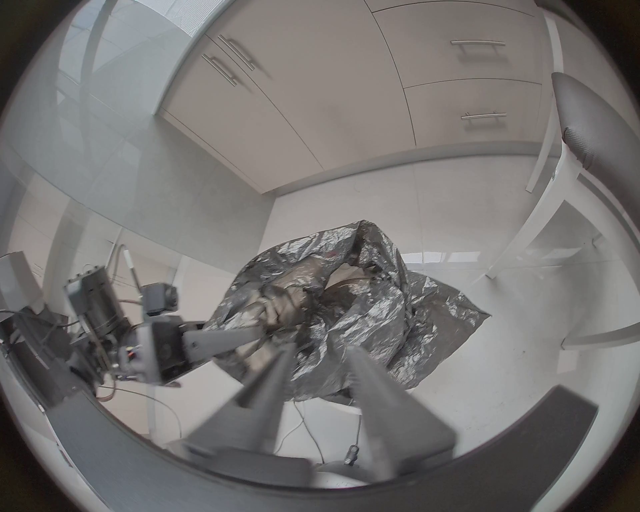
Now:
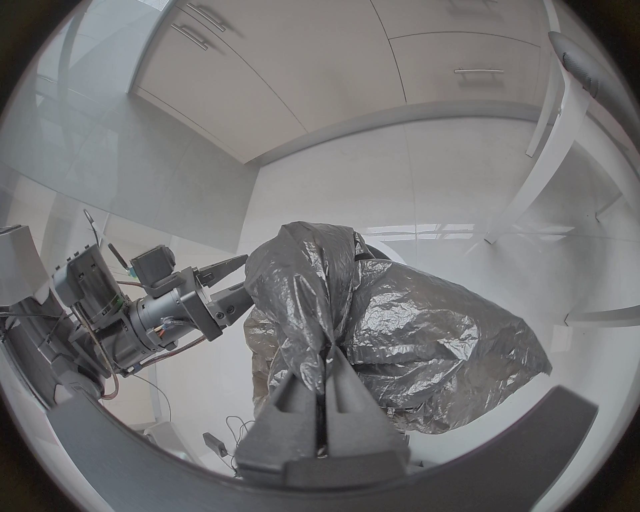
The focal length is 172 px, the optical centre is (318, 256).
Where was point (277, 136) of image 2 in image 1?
[295, 171]
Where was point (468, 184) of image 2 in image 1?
[471, 221]
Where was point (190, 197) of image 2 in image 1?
[211, 223]
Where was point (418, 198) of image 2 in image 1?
[425, 235]
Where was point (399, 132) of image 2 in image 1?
[407, 170]
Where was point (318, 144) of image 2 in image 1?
[332, 179]
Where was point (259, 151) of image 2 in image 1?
[276, 183]
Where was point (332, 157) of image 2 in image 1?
[346, 193]
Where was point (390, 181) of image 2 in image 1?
[400, 218]
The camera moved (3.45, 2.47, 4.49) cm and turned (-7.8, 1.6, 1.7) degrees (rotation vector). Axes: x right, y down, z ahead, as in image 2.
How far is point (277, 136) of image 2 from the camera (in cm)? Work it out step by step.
Same point in image 1: (295, 171)
Lens distortion: too large to triangulate
Estimated depth ≈ 62.2 cm
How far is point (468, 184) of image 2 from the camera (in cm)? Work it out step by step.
Same point in image 1: (471, 221)
Lens distortion: too large to triangulate
Estimated depth ≈ 37.4 cm
